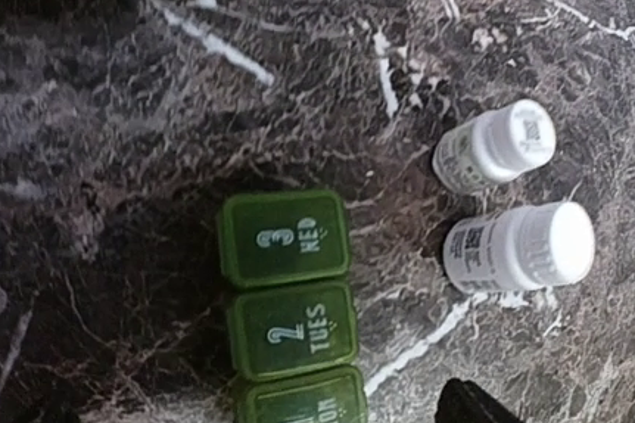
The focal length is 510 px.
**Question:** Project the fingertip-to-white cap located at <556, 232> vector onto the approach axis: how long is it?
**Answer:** 2.5 inches

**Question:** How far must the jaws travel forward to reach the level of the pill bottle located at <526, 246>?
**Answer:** 2.6 inches

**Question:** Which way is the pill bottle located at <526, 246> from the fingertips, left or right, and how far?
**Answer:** right 3.7 inches

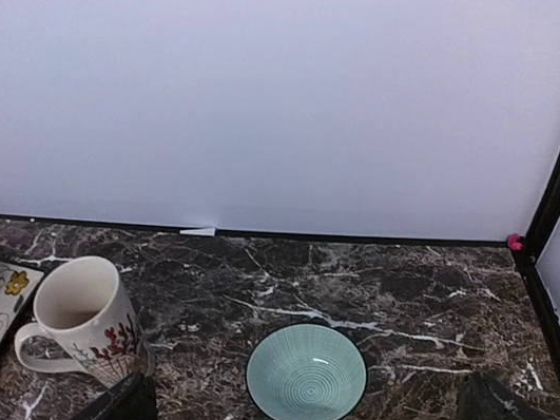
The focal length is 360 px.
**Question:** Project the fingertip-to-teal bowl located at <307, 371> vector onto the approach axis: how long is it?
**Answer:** 7.0 inches

